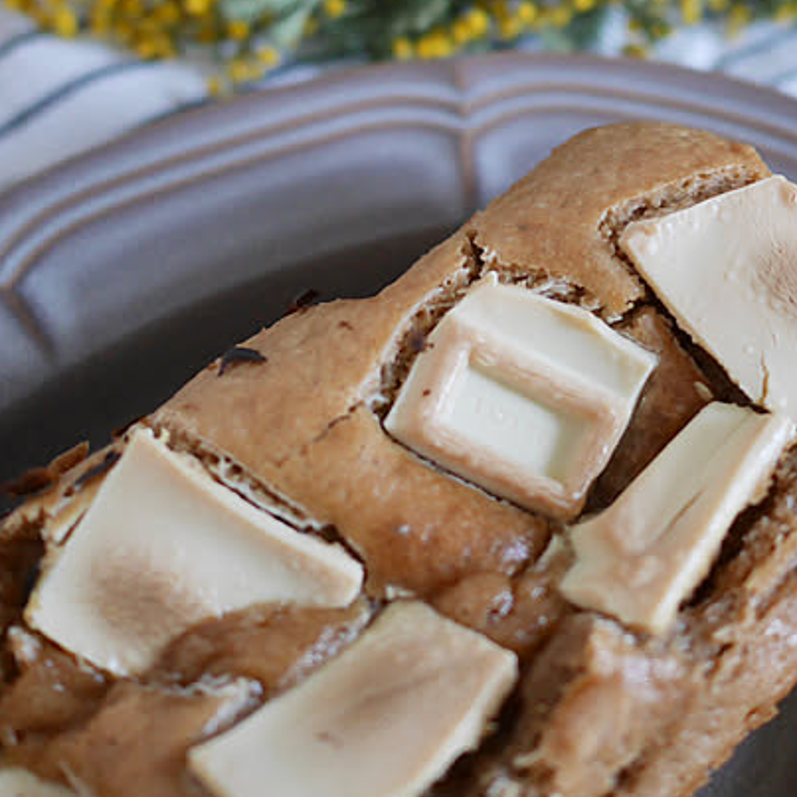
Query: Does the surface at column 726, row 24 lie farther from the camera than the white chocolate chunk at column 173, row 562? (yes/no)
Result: Yes.
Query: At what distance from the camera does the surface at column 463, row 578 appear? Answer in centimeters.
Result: 17.3 centimeters.
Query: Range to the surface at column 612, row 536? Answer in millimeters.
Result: 171 millimeters.
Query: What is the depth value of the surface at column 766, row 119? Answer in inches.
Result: 8.9 inches.
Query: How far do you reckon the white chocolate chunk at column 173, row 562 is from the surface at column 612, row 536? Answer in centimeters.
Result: 4.0 centimeters.
